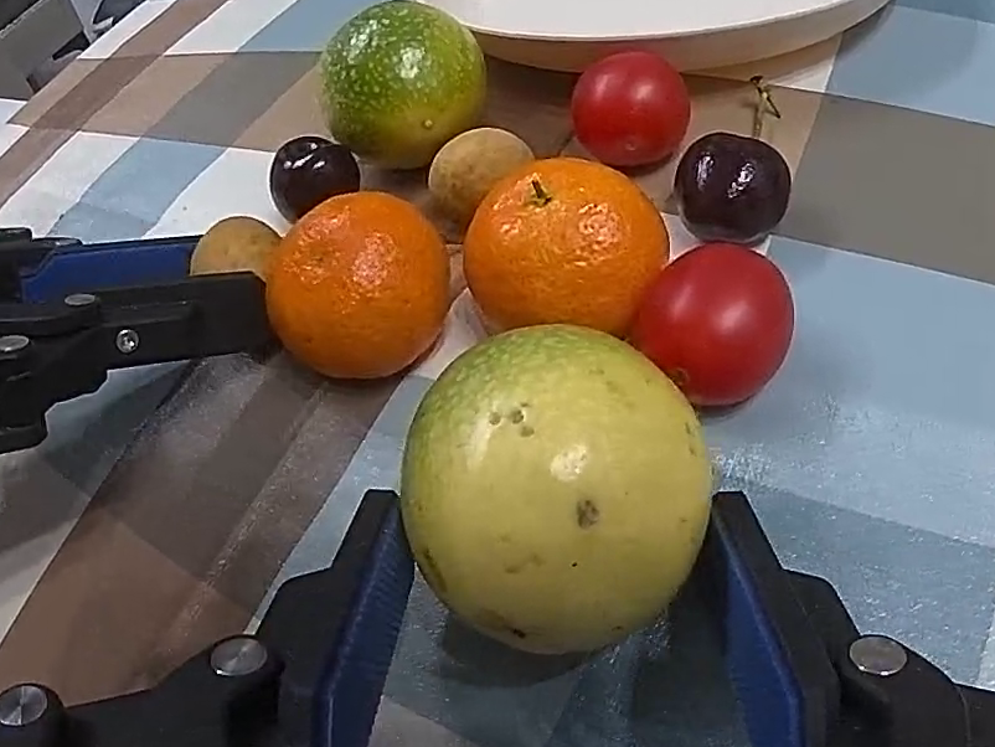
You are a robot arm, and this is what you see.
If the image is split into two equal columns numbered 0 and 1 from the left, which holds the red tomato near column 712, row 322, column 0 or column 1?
Column 1

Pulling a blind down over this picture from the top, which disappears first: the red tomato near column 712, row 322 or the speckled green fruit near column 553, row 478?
The red tomato

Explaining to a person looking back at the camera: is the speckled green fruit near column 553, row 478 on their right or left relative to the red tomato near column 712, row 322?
Right

